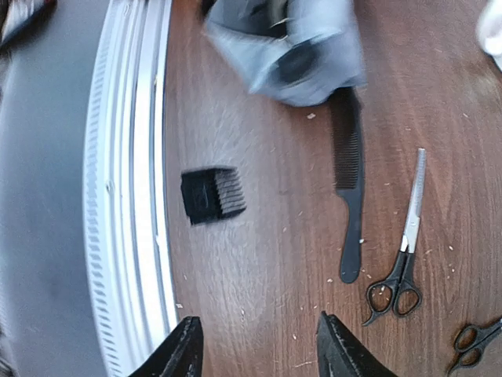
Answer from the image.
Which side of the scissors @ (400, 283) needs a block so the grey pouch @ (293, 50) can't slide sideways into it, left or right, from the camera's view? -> Left
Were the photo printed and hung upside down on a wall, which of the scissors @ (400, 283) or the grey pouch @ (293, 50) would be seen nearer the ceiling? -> The scissors
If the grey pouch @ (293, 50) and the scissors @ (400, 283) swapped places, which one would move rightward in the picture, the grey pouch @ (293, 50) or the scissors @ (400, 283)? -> The grey pouch
